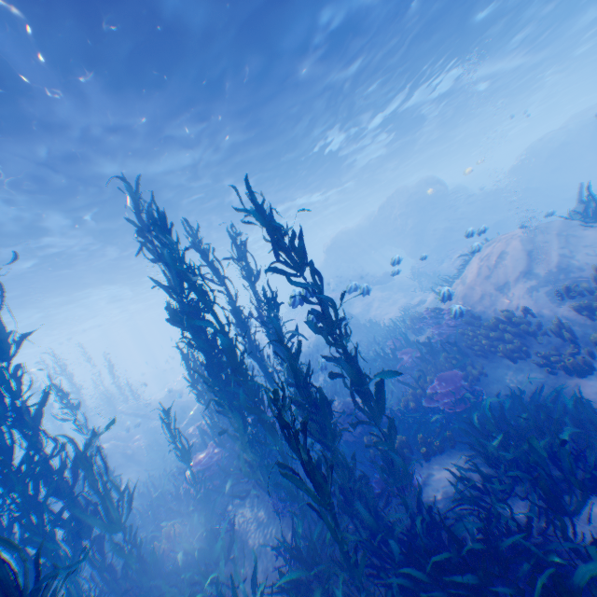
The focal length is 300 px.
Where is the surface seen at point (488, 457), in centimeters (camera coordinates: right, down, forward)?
(371, 311, 583)

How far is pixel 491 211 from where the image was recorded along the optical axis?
26.9 meters

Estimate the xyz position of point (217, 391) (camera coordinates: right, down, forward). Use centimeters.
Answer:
(-184, 212, 681)

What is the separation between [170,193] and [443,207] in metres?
24.0

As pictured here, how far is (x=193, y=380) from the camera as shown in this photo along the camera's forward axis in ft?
32.2

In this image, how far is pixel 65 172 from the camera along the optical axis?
1116 cm

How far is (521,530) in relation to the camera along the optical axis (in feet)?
13.9

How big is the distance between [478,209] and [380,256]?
13239mm

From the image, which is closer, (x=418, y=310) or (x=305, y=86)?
(x=305, y=86)

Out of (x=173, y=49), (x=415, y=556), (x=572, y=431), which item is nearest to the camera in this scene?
(x=415, y=556)

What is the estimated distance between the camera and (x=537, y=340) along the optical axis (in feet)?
27.3

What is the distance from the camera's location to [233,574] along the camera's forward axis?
5.96 meters

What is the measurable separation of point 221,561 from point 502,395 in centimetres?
792

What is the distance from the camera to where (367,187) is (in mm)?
37594

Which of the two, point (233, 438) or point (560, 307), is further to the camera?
point (560, 307)

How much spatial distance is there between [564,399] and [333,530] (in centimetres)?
559

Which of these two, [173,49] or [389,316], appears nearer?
[173,49]

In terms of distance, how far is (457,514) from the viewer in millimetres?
5000

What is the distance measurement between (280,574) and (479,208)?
30.8 metres

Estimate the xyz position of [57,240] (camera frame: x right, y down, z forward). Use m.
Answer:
(-12.77, -3.09, 15.81)

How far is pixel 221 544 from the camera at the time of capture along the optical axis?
6.47 meters

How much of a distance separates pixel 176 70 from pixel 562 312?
13377 millimetres

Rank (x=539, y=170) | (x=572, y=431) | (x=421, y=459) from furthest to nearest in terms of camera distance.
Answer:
(x=539, y=170) > (x=421, y=459) > (x=572, y=431)
